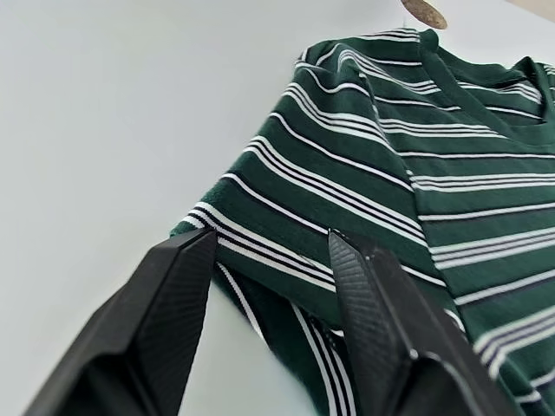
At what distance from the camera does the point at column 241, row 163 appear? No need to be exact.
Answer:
12 cm
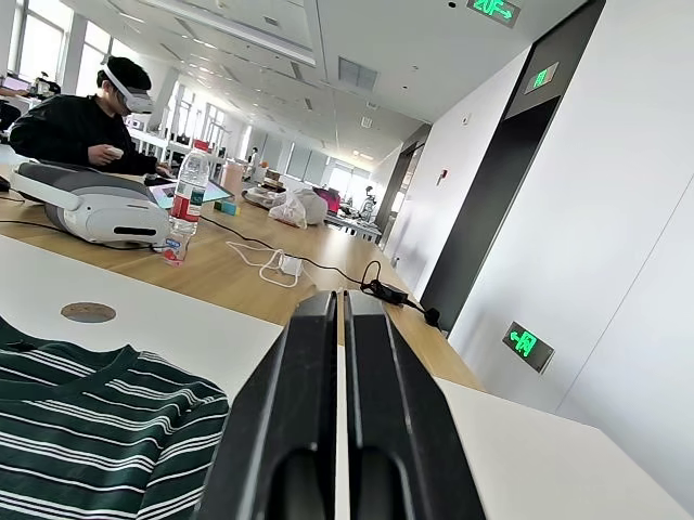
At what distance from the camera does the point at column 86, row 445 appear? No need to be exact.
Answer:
23 cm
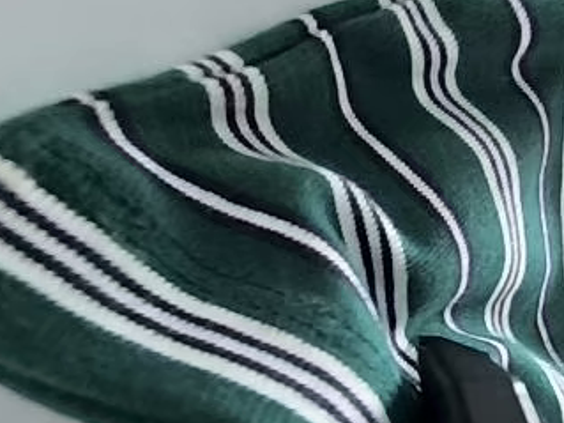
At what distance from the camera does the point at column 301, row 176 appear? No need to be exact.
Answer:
8 cm
